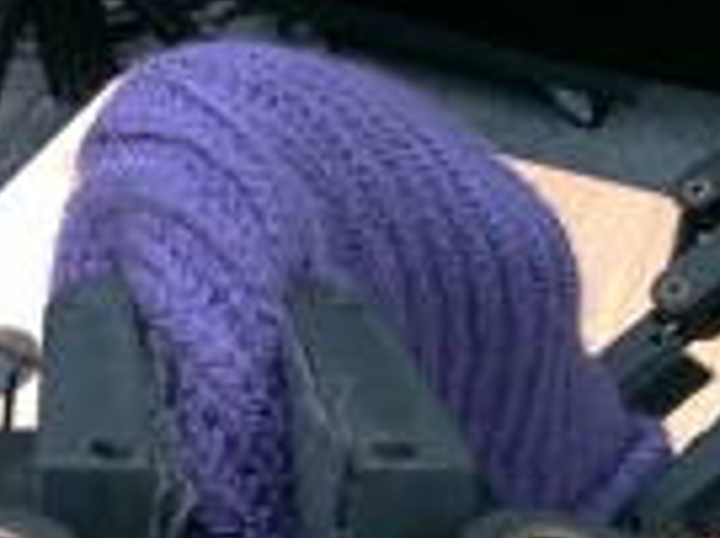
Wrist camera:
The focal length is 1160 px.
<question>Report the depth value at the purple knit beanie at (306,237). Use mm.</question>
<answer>I'd say 121 millimeters.</answer>
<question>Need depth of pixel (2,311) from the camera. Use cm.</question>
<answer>64.6 centimeters.</answer>
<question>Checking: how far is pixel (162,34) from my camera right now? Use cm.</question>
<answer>176.3 centimeters from the camera.</answer>
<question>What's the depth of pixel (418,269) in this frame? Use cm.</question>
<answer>About 14.1 centimeters from the camera.</answer>
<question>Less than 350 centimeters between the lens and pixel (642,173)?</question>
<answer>Yes.</answer>
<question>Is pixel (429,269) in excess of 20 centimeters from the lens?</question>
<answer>No.</answer>
